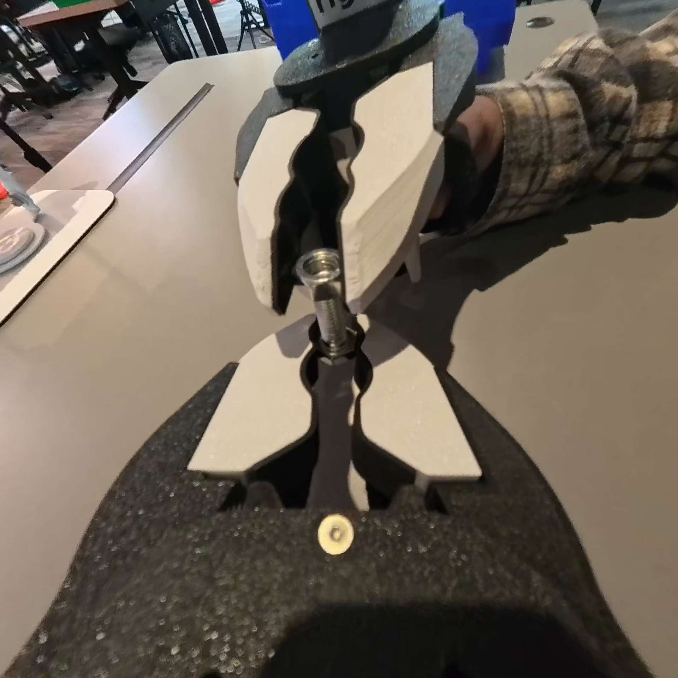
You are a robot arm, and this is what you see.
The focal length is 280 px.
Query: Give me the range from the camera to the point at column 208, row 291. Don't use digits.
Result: Two hundred fifty-five millimetres.
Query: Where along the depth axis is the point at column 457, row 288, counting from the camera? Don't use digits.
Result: Two hundred twelve millimetres.
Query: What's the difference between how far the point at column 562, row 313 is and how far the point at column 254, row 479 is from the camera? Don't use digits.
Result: One hundred twenty-six millimetres.
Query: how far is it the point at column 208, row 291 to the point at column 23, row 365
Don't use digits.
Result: One hundred seventy-two millimetres.
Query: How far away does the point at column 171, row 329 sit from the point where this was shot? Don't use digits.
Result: Two hundred forty-one millimetres.
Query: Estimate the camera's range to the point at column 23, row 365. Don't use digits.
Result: Two hundred forty-nine millimetres.
